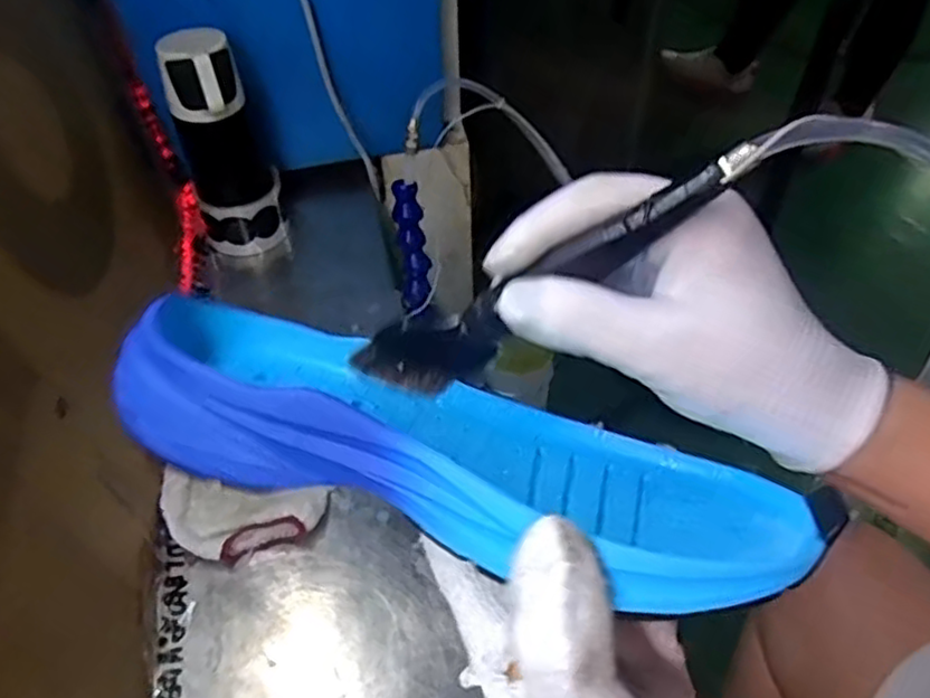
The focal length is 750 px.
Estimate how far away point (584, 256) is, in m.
0.25
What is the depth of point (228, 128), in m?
0.64
